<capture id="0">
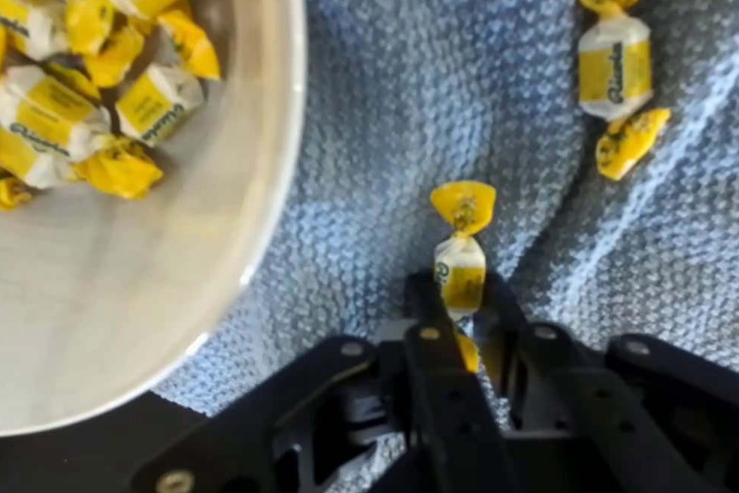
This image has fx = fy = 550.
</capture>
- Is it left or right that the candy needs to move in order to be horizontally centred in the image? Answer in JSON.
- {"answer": "right"}
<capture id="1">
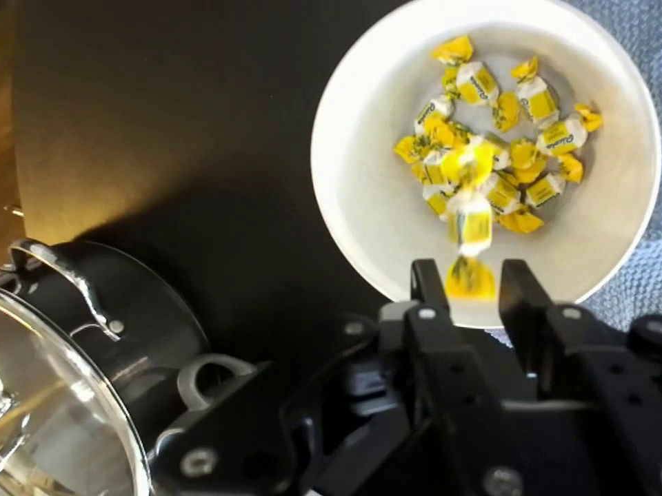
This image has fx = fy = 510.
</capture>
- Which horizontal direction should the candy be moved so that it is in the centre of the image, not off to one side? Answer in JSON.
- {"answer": "left"}
